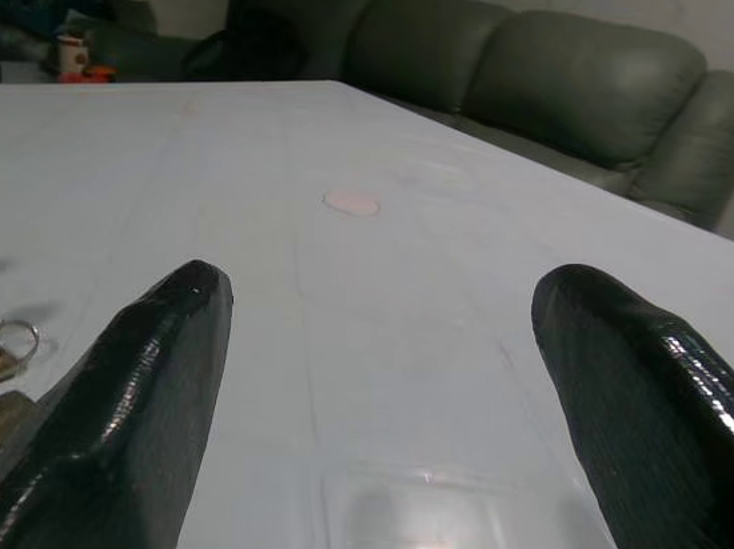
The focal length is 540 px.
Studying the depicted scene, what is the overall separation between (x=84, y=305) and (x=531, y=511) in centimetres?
22.0

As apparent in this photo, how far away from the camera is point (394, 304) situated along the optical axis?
0.330 m

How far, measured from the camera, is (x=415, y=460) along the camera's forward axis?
0.227 metres

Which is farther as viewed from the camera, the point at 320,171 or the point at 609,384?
the point at 320,171

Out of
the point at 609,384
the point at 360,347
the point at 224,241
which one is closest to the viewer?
the point at 609,384

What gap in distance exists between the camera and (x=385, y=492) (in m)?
0.209

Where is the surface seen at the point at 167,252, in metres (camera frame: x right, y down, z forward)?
(-0.120, -0.013, 0.324)

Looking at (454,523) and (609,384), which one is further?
(454,523)

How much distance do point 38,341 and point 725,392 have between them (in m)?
0.249

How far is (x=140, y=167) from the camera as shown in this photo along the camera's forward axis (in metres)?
0.427

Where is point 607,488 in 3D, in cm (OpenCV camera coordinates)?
(3.4, 3.0, 8.0)

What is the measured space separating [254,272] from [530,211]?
0.322m

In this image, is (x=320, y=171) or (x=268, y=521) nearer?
(x=268, y=521)

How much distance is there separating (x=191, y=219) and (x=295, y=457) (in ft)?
0.694

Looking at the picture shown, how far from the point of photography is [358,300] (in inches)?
12.81

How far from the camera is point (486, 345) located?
1.028 feet

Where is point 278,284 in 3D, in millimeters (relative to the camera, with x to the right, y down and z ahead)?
(-52, 6, 321)

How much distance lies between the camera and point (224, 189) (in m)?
0.426

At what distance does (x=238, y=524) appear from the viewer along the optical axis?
0.601 ft

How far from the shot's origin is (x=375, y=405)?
0.822ft

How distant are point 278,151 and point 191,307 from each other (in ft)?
1.584

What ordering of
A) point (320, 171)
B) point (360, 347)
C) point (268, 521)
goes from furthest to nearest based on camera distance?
point (320, 171) → point (360, 347) → point (268, 521)

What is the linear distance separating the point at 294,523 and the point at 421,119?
2.268 ft
